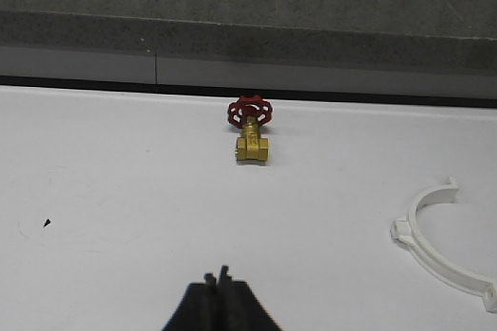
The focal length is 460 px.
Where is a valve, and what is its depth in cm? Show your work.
Position in the image: (248, 113)
Endpoints: (247, 161), (250, 96)
Apparent span = √((250 − 247)² + (161 − 96)²) = 65 px
Actual span ≈ 7.6 cm
Distance from the camera = focal length × actual span ÷ apparent span = 460 × 7.6 ÷ 65 = 53.8 cm
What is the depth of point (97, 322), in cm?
36.4
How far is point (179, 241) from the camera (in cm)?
42.6
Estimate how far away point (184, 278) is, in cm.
39.8
